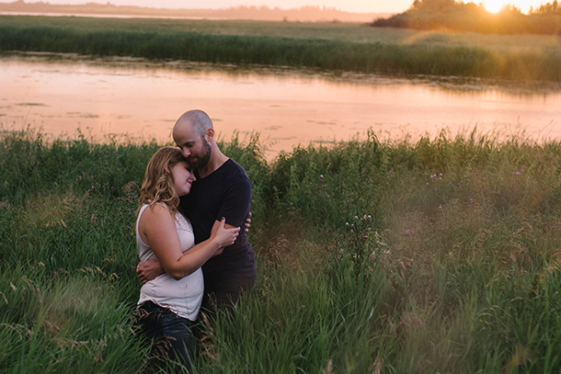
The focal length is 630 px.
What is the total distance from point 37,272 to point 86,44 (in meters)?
43.3

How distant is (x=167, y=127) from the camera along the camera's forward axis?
16.8 metres

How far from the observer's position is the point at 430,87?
29.2 m

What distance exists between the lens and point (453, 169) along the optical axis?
32.7 feet

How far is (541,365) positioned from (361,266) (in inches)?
63.1

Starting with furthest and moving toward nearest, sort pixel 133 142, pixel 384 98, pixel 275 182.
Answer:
pixel 384 98 > pixel 133 142 > pixel 275 182

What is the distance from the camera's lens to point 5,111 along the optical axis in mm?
17871

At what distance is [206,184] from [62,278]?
1.52 metres

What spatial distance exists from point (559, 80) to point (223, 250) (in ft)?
112

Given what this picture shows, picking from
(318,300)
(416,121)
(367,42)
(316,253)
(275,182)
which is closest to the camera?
(318,300)

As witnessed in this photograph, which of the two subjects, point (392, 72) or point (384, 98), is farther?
point (392, 72)

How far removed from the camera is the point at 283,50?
135 ft

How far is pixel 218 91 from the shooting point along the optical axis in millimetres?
24847

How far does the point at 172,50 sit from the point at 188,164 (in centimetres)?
4101

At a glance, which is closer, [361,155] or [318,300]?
[318,300]

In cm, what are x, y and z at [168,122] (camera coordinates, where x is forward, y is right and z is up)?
(1778, -319, 182)

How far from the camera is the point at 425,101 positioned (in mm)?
24210

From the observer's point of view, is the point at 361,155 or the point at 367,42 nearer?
the point at 361,155

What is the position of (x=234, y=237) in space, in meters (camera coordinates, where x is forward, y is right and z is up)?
(3.93, -0.29, -0.32)

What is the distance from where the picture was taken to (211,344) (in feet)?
13.2

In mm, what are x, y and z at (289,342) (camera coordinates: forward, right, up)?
(3632, 49, -910)

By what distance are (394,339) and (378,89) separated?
24919 mm

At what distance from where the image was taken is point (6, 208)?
6.85 m
